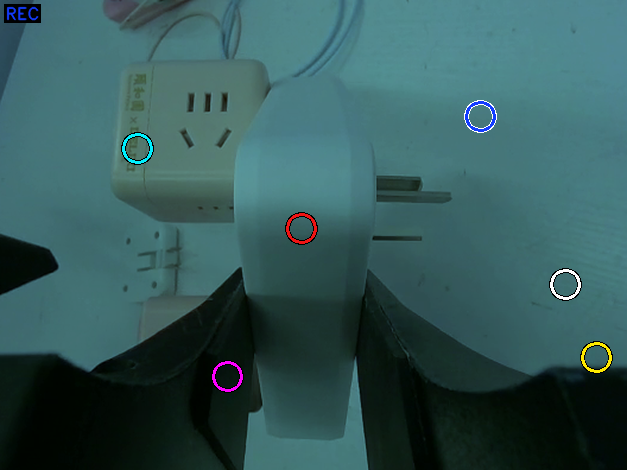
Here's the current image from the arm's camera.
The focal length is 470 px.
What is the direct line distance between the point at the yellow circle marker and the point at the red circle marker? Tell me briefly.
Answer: Around 18.2 cm.
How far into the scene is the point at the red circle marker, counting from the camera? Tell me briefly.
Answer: Approximately 10.5 cm.
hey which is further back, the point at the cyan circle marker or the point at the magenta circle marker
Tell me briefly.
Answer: The point at the cyan circle marker is deeper.
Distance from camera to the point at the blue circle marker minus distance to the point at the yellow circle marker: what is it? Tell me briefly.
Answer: Roughly 4.8 cm farther from the camera.
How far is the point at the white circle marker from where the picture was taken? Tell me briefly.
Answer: It's 22.7 cm away.
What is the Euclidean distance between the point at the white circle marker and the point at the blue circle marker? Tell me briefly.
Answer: roughly 10.2 cm
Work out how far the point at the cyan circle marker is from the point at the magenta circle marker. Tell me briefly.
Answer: Around 10.8 cm, point to point.
